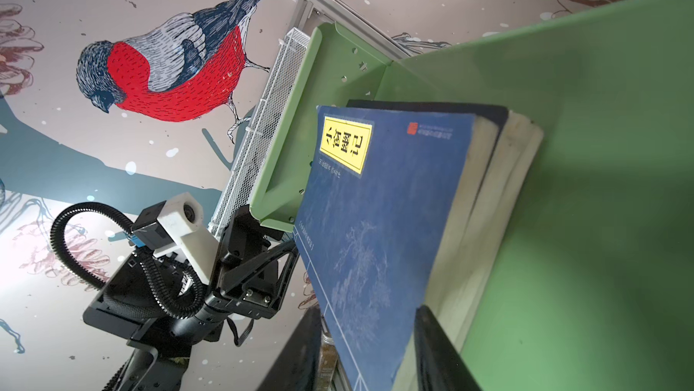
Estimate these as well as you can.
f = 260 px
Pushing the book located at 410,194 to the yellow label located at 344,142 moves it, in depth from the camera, farther
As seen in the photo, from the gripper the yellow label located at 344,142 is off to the left.
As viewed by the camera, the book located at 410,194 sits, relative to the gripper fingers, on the right.
